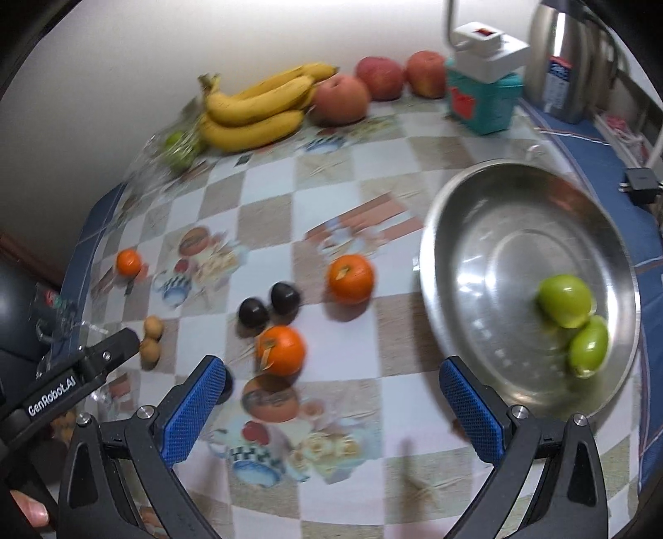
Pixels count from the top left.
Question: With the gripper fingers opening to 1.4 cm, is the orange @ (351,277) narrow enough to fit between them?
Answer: No.

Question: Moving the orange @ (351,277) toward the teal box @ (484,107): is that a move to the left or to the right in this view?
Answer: right

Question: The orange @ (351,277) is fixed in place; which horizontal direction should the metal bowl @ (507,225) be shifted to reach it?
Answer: left

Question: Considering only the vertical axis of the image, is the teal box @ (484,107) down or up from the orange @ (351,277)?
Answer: up

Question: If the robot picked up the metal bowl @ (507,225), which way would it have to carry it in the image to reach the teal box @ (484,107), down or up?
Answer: up

